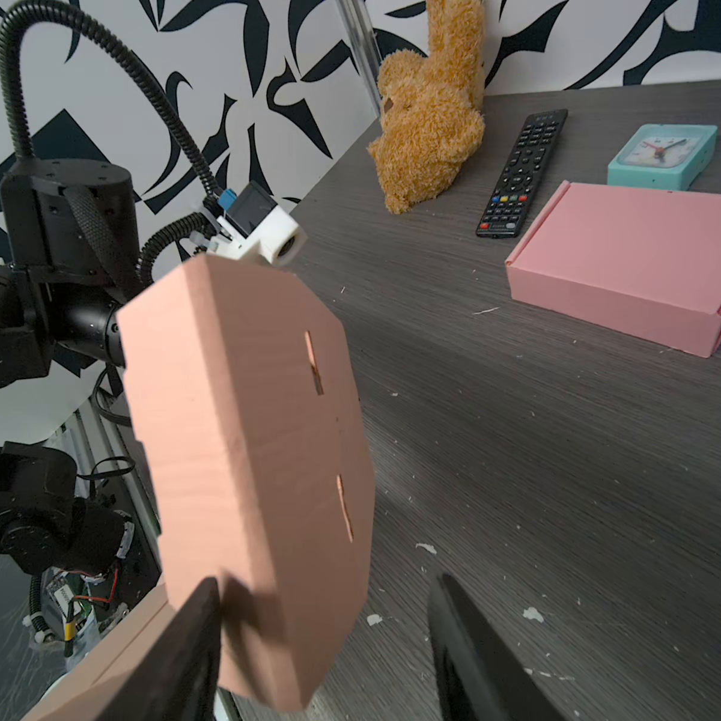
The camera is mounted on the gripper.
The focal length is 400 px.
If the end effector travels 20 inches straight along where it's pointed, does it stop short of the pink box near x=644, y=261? No
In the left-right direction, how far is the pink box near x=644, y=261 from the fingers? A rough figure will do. Right 24 centimeters
